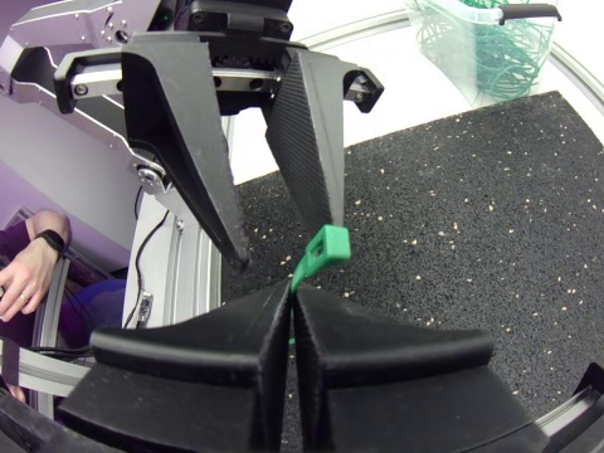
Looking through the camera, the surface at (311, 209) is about 95 millimeters away.
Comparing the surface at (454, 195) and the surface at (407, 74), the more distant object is the surface at (407, 74).
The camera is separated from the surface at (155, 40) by 79 millimeters.
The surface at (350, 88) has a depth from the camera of 138 millimeters.
